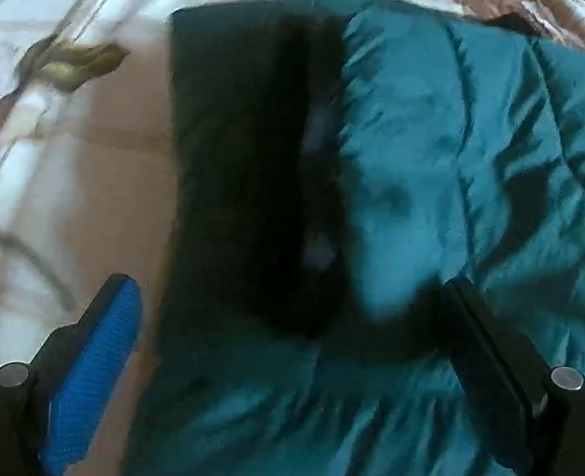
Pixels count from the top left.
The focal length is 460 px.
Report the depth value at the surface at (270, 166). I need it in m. 0.148m, roughly.
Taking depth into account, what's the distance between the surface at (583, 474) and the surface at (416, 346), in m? Close to 0.065m.
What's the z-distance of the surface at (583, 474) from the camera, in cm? I'd estimate 5.2cm.
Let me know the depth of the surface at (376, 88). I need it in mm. I'd say 127mm.
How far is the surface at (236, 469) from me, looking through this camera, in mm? Close to 122mm.
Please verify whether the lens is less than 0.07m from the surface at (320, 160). No.
